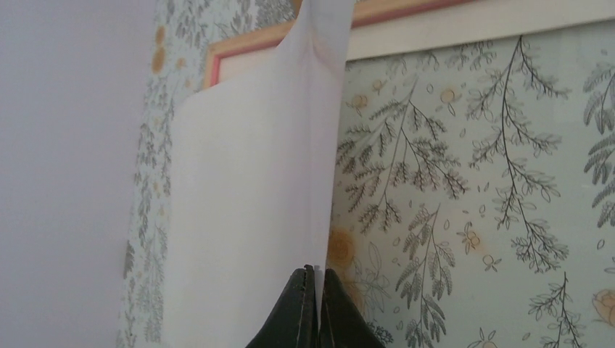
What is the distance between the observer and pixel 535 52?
18.3 centimetres

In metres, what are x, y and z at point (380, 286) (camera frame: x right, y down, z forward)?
(0.052, 0.083, 0.229)

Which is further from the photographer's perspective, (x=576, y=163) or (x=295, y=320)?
(x=576, y=163)

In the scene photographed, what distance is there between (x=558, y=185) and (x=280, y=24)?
0.250m

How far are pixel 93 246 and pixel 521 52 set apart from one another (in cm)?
54.2

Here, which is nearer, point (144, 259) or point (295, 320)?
point (295, 320)

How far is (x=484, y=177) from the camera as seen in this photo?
0.194m

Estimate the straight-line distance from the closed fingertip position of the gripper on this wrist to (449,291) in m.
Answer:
0.144

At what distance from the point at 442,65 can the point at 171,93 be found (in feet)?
1.202

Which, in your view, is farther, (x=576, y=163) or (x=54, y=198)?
(x=54, y=198)

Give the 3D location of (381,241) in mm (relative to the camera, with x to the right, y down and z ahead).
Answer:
(53, 50, 232)

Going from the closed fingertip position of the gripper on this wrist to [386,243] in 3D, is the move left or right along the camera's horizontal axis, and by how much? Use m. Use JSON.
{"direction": "right", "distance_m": 0.055}

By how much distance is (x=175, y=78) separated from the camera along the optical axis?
17.19 inches

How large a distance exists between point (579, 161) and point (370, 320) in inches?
6.49

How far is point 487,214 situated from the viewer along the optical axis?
191 mm

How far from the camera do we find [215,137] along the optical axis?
327mm

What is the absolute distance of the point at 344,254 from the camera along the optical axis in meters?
0.248

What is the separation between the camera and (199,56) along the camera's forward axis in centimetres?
40.3

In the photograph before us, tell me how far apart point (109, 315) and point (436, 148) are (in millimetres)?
523

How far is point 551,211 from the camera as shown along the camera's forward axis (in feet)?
0.566

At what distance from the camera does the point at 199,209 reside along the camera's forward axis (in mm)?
349

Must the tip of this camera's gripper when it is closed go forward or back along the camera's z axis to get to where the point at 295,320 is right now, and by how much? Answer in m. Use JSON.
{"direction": "back", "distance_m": 0.032}

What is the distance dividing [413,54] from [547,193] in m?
0.126

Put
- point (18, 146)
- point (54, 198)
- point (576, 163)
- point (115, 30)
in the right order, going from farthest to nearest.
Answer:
point (115, 30) → point (54, 198) → point (18, 146) → point (576, 163)

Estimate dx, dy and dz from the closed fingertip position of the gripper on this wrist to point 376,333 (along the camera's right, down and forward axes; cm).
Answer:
(4.8, 8.3, 13.2)

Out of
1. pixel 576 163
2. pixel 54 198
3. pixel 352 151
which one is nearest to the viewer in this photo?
pixel 576 163

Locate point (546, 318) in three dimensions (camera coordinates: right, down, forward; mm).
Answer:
(130, 79, 170)
